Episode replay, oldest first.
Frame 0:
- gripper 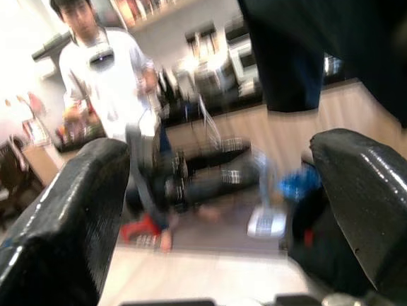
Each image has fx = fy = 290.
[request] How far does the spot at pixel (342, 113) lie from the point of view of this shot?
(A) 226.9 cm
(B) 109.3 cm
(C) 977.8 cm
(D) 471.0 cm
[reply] B
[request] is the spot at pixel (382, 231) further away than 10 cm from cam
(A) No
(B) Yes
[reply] A
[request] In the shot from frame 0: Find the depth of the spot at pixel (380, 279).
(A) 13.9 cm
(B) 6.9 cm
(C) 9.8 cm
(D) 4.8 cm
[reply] B
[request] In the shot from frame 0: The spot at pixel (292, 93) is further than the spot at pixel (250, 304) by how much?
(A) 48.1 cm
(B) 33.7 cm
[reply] A
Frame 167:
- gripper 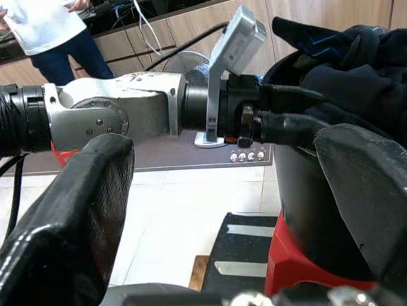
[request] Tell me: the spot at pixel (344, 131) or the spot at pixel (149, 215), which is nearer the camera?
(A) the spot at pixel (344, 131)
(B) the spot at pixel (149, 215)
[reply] A
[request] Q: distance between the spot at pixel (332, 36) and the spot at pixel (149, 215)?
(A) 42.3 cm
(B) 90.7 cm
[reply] B
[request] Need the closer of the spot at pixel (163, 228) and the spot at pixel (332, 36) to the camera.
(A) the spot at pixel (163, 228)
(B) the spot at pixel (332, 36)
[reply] B
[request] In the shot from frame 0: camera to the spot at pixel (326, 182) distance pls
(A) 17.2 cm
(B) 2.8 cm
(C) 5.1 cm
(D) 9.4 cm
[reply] D
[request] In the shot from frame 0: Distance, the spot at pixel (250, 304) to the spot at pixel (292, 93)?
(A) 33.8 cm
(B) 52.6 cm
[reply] B
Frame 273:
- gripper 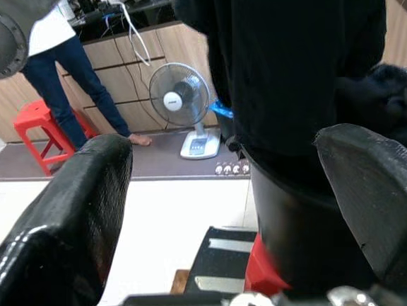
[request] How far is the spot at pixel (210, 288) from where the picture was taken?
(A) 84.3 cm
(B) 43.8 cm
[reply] A
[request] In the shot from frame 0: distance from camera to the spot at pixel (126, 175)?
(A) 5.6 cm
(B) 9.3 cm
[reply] B
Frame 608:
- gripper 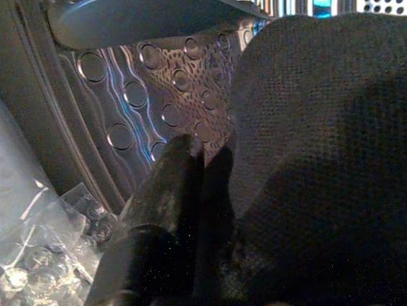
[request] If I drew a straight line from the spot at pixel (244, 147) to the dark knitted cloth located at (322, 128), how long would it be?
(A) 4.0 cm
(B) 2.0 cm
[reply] B
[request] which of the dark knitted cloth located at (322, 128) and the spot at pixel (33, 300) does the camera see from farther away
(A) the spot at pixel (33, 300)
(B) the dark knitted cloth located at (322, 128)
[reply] A
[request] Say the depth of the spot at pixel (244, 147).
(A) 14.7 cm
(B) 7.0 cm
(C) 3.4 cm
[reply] B
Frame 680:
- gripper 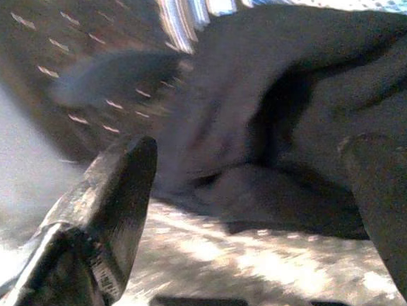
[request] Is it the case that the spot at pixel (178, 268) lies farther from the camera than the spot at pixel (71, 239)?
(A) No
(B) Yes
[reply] B
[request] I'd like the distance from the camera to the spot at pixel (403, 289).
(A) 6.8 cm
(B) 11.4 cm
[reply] A
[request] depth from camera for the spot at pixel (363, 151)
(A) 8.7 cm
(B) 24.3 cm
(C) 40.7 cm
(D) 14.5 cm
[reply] A
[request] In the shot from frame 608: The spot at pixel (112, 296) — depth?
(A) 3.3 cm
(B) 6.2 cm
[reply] B
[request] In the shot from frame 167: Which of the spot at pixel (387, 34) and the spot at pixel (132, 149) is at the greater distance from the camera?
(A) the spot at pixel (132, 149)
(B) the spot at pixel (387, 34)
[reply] B
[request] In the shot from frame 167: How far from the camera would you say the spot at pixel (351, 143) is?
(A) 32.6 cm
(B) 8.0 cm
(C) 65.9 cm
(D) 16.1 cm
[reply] B
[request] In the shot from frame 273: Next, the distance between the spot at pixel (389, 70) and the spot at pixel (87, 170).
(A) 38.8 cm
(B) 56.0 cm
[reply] A
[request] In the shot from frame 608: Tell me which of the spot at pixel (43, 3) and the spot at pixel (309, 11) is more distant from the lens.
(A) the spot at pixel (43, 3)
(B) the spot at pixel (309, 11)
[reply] B
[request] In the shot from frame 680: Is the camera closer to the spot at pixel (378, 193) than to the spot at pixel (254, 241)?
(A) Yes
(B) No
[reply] A
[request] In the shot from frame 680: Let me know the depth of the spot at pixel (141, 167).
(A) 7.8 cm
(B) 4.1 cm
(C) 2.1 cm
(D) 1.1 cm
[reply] A
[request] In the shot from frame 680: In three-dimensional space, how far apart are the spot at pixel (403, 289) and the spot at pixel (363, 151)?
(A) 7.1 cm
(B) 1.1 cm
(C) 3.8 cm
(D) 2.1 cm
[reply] C
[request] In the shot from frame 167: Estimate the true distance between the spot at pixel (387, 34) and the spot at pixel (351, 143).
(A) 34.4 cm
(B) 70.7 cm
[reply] A
